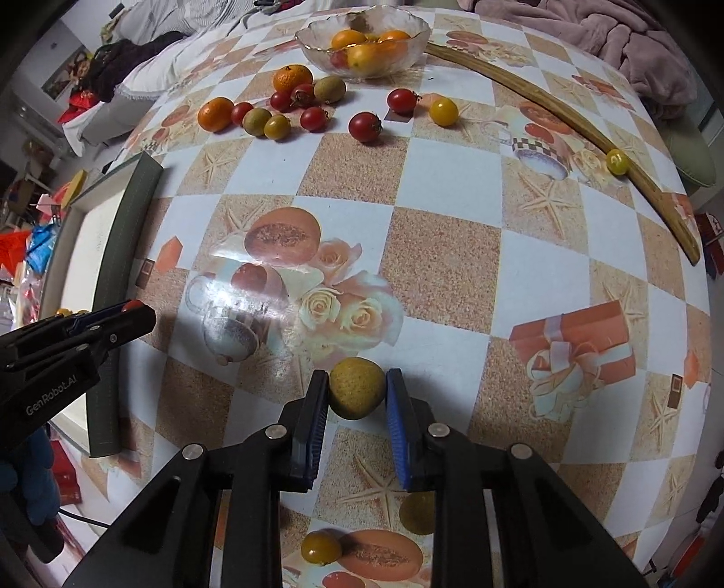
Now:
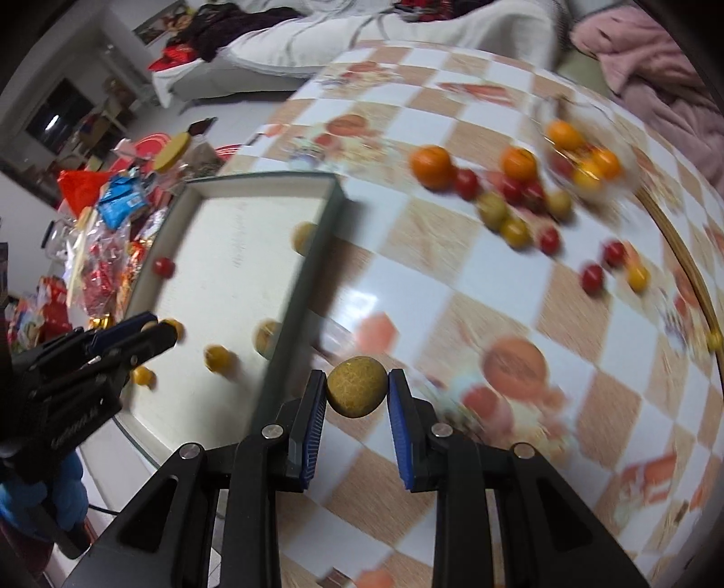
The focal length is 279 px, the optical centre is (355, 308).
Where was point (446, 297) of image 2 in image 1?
[217, 203]
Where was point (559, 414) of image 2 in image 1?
[349, 270]
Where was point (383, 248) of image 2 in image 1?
[179, 190]
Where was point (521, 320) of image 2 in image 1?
[283, 193]
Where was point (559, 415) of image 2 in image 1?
[349, 270]
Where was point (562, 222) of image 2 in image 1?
[337, 103]
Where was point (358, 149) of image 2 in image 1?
[178, 130]
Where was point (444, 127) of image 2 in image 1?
[245, 83]
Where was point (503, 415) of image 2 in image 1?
[274, 286]
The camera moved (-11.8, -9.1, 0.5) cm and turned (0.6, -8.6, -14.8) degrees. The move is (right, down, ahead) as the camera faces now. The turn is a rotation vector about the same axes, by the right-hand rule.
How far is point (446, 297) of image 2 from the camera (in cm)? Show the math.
Same point in image 1: (217, 203)
Lens distortion: too large to triangulate
Estimated depth ≈ 19.2 cm
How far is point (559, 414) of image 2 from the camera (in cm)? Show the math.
Same point in image 1: (349, 270)
Lens distortion: too large to triangulate
Estimated depth ≈ 14.6 cm
